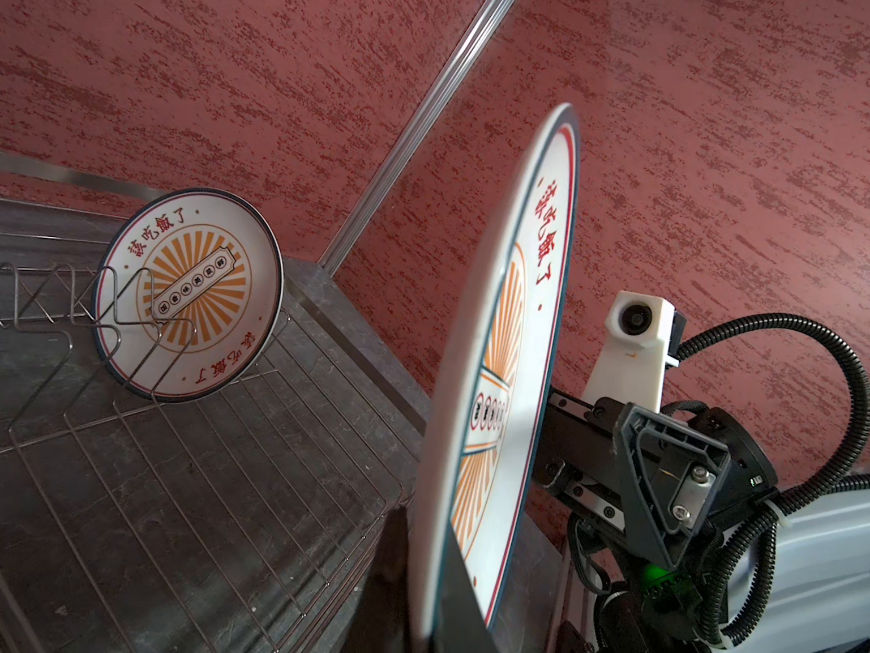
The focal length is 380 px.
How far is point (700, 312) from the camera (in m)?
0.613
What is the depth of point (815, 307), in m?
0.552
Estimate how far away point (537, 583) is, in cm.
52.1
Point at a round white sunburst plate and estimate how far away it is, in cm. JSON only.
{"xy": [192, 274], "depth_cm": 34.7}
